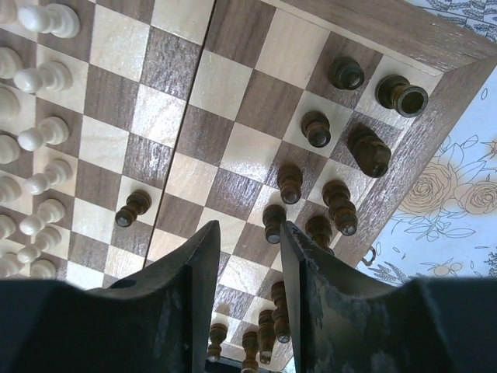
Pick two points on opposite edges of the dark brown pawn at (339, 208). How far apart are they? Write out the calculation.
Real size ≈ 1.4 cm
Edges: (328, 212), (353, 204)
Size in the image = √((353 - 328)² + (212 - 204)²) = 26 px
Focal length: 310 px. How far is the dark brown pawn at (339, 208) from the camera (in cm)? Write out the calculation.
Depth = focal length · real size / size in the image = 310 · 1.4 / 26 = 16.7 cm
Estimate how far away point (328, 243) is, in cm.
20.8
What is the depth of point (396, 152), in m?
0.176
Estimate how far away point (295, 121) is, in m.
0.173
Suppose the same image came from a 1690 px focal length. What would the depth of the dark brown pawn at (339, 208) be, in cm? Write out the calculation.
Depth = focal length · real size / size in the image = 1690 · 1.4 / 26 = 91.0 cm
